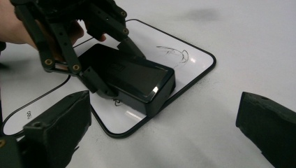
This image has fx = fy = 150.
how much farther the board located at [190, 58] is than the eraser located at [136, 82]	50 millimeters.
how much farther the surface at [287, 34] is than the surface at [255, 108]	133 millimeters.
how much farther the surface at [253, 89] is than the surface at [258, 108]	86 millimeters.
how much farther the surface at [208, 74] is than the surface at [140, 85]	35 millimeters.
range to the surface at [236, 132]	134 millimeters.
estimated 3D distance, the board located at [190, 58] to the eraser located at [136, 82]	90 millimeters.
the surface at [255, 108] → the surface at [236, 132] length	70 millimeters.
